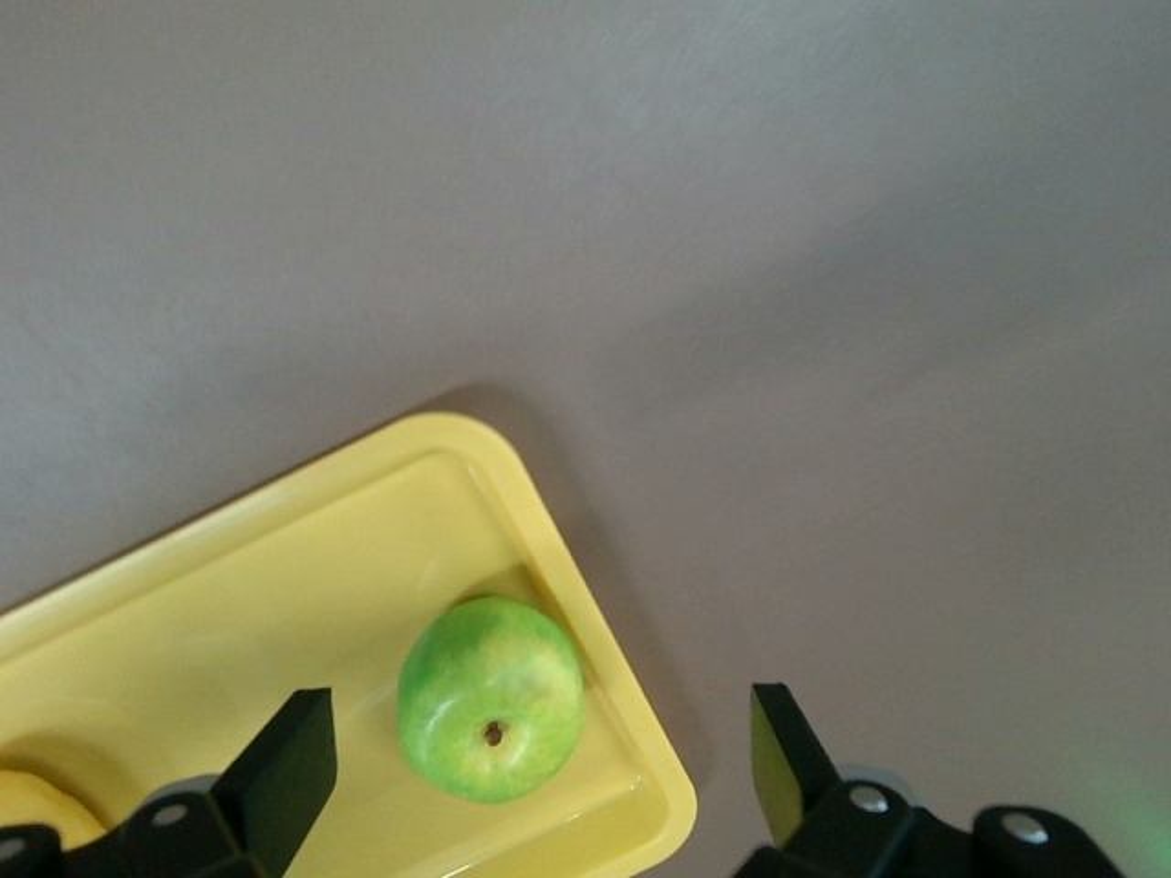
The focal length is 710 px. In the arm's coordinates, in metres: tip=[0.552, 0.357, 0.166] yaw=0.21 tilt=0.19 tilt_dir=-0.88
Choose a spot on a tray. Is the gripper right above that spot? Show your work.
Tray: pixel (143, 668)
Spot straight below the gripper: (530, 493)
Gap right in the image ≈ -0.178 m
Gap up in the image ≈ -0.083 m
Image right, in the arm's axes = (cos(yaw), sin(yaw)) = (cos(0.21), sin(0.21)) = (0.978, 0.208)
Image up, in the arm's axes = (-sin(yaw), cos(yaw)) = (-0.208, 0.978)
Move = gap right × image right + gap up × image up = -0.178 × (0.978, 0.208) + (-0.083) × (-0.208, 0.978) = (-0.157, -0.118) m
Target = tip + move = (0.552, 0.357) + (-0.157, -0.118) = (0.395, 0.239) m
Length of the move = √((-0.157)² + (-0.118)²) = 0.196 m
Lined up (within 0.02 m)? 0.196 ≥ 0.02, so no
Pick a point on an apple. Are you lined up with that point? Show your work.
Apple: pixel (489, 681)
Spot straight below the gripper: (530, 493)
Gap right in the image ≈ -0.019 m
Gap up in the image ≈ -0.064 m
Image right, in the arm's axes = (cos(yaw), sin(yaw)) = (cos(0.21), sin(0.21)) = (0.978, 0.208)
Image up, in the arm's axes = (-sin(yaw), cos(yaw)) = (-0.208, 0.978)
Move = gap right × image right + gap up × image up = -0.019 × (0.978, 0.208) + (-0.064) × (-0.208, 0.978) = (-0.005, -0.067) m
Target = tip + move = (0.552, 0.357) + (-0.005, -0.067) = (0.547, 0.290) m
Length of the move = √((-0.005)² + (-0.067)²) = 0.067 m
Lined up (within 0.02 m)? 0.067 ≥ 0.02, so no
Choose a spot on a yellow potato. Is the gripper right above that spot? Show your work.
Yellow potato: pixel (30, 800)
Spot straight below the gripper: (530, 493)
Gap right in the image ≈ -0.222 m
Gap up in the image ≈ -0.130 m
Image right, in the arm's axes = (cos(yaw), sin(yaw)) = (cos(0.21), sin(0.21)) = (0.978, 0.208)
Image up, in the arm's axes = (-sin(yaw), cos(yaw)) = (-0.208, 0.978)
Move = gap right × image right + gap up × image up = -0.222 × (0.978, 0.208) + (-0.130) × (-0.208, 0.978) = (-0.190, -0.173) m
Target = tip + move = (0.552, 0.357) + (-0.190, -0.173) = (0.362, 0.184) m
Length of the move = √((-0.190)² + (-0.173)²) = 0.257 m
Lined up (within 0.02 m)? 0.257 ≥ 0.02, so no
